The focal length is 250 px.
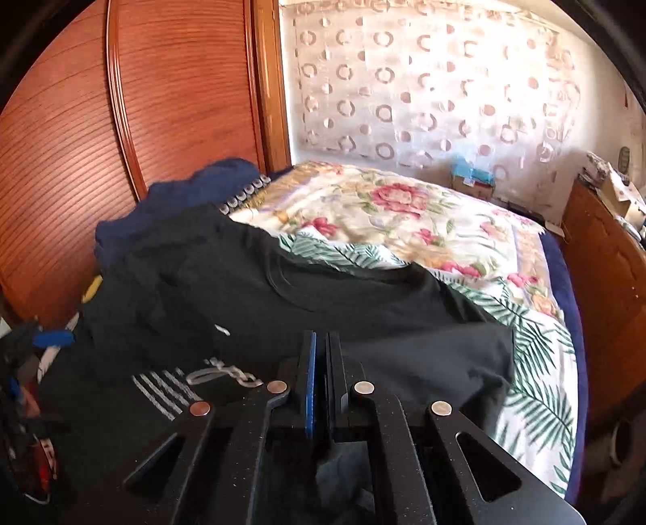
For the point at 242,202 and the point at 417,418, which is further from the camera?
the point at 242,202

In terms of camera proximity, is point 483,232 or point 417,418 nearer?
point 417,418

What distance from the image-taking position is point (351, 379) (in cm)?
8.3

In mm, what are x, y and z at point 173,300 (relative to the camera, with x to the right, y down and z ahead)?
(-167, 27, 251)

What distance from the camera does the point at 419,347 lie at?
7.88 inches

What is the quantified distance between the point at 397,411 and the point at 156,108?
102.5 cm

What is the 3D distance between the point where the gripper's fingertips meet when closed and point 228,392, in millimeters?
121

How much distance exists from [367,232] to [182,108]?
2.788 feet

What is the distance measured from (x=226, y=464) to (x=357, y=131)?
6.871ft

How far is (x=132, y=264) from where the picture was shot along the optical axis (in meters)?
0.241

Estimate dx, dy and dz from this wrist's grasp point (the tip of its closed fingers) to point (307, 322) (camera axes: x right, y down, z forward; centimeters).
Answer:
(-1.5, 0.8, 11.9)

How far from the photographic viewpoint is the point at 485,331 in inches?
8.30

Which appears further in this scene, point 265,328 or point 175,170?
point 175,170

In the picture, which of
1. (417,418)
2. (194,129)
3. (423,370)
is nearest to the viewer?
(417,418)

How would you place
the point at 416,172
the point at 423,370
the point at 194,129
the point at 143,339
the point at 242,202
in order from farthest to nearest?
1. the point at 416,172
2. the point at 194,129
3. the point at 242,202
4. the point at 143,339
5. the point at 423,370

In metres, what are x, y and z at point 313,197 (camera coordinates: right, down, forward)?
(-0.037, -0.330, 1.034)

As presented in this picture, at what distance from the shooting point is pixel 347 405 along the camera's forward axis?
0.072 m

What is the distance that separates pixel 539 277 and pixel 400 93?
4.988 ft

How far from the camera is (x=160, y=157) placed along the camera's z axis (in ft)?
2.352

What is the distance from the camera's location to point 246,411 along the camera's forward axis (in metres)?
0.064

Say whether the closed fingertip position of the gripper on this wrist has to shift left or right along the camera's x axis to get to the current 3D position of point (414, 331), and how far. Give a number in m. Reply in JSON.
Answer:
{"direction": "right", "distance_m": 0.086}

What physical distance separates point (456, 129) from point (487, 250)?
1186 millimetres

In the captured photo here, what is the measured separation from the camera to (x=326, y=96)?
1.657 meters

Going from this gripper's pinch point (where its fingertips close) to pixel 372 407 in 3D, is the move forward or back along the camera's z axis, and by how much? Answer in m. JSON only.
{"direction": "back", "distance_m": 0.061}

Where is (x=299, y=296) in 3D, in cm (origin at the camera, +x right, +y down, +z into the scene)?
(-2.4, 2.1, 27.2)

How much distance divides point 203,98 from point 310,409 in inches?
44.42

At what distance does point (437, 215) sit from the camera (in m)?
0.934
